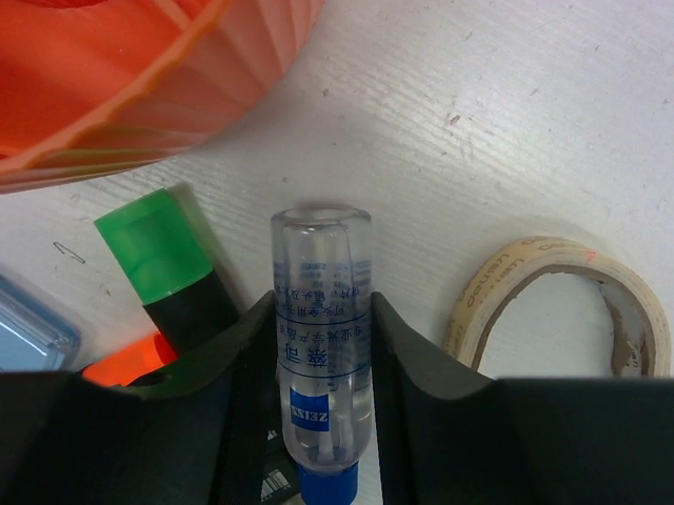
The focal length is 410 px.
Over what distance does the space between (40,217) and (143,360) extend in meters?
0.063

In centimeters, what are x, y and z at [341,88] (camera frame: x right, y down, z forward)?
(-0.1, -5.5, 13.4)

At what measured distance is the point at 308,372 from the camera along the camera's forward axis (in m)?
0.130

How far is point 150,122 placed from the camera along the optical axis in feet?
0.201

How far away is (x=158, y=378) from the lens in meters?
0.077

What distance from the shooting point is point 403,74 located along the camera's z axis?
0.133m

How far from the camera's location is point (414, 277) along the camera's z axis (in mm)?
150

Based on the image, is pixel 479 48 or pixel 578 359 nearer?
pixel 479 48

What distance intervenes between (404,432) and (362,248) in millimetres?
71

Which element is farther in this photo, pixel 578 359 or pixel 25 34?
pixel 578 359

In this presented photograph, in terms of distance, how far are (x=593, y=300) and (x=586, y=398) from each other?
0.140 m

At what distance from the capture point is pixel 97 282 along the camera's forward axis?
0.150m

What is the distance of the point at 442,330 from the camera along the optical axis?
155 mm

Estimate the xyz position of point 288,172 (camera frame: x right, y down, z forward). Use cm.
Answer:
(-1.9, -2.9, 14.1)

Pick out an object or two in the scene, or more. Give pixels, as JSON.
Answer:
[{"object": "orange organiser", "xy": [126, 74]}, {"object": "clear bottle", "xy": [321, 263]}, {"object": "tape ring", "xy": [506, 279]}]

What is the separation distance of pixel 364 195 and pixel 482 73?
5.5cm

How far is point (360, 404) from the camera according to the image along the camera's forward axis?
13.7 cm

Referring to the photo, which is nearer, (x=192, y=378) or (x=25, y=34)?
(x=192, y=378)
